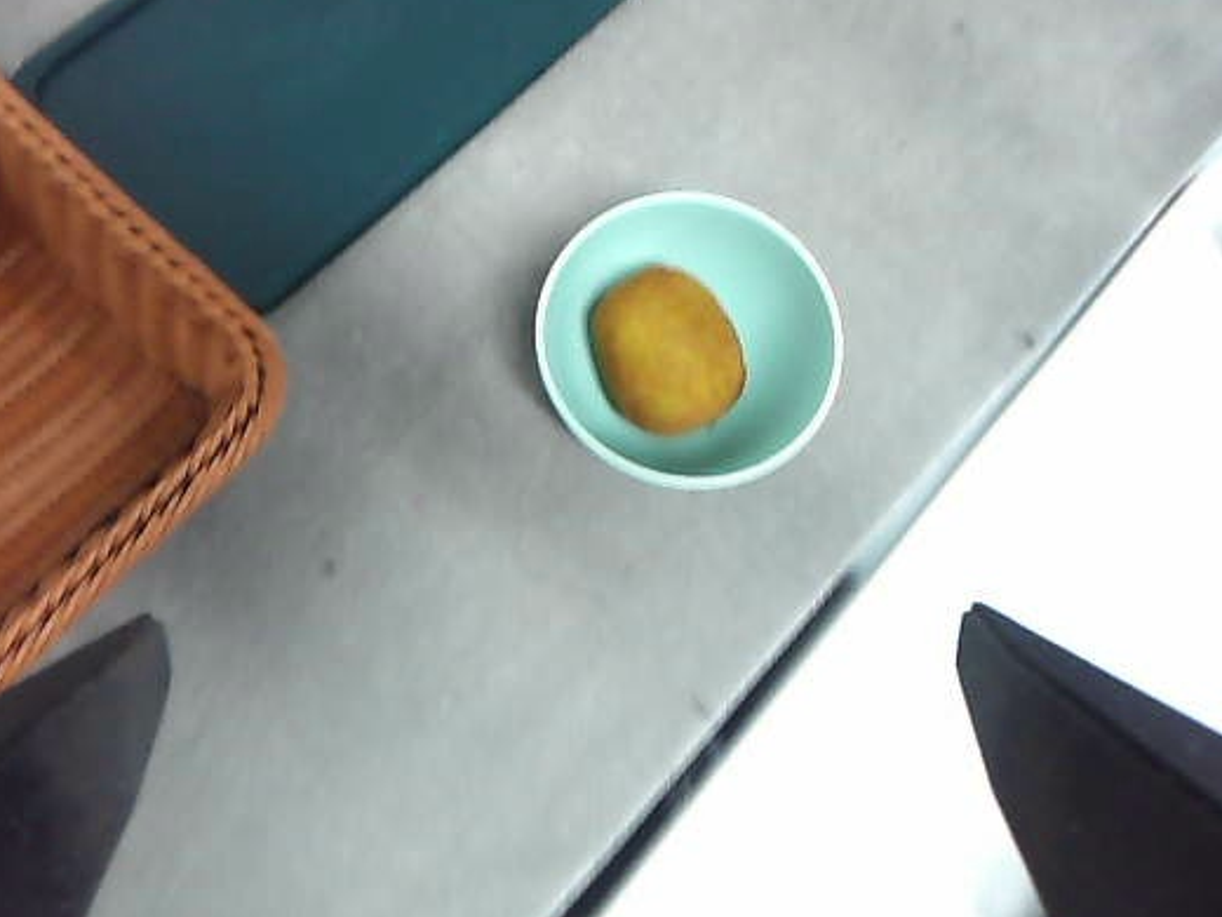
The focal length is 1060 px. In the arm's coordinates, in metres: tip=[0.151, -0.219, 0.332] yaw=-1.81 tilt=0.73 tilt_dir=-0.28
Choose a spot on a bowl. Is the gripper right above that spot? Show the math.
Bowl: pixel (797, 302)
Where the gripper would land: (544, 750)
Error right in the picture ≈ 0.102 m
Error up in the picture ≈ 0.171 m
Picture right, in the arm's axes = (cos(yaw), sin(yaw)) = (cos(-1.81), sin(-1.81)) = (-0.237, -0.972)
Picture up, in the arm's axes = (-sin(yaw), cos(yaw)) = (0.972, -0.237)
Move = error right × picture right + error up × picture up = 0.102 × (-0.237, -0.972) + 0.171 × (0.972, -0.237) = (0.142, -0.140) m
New position = tip + move = (0.151, -0.219) + (0.142, -0.140) = (0.293, -0.359) m
Distance to move = √(0.142² + (-0.140)²) = 0.199 m
Lined up (within 0.02 m)? 0.199 ≥ 0.02, so no
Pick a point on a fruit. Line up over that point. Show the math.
Fruit: pixel (663, 349)
Where the gripper would land: (544, 750)
Error right in the picture ≈ 0.046 m
Error up in the picture ≈ 0.148 m
Picture right, in the arm's axes = (cos(yaw), sin(yaw)) = (cos(-1.81), sin(-1.81)) = (-0.237, -0.972)
Picture up, in the arm's axes = (-sin(yaw), cos(yaw)) = (0.972, -0.237)
Move = error right × picture right + error up × picture up = 0.046 × (-0.237, -0.972) + 0.148 × (0.972, -0.237) = (0.133, -0.080) m
New position = tip + move = (0.151, -0.219) + (0.133, -0.080) = (0.284, -0.299) m
Distance to move = √(0.133² + (-0.080)²) = 0.155 m
Lined up to begin with (within 0.02 m)? 0.155 ≥ 0.02, so no
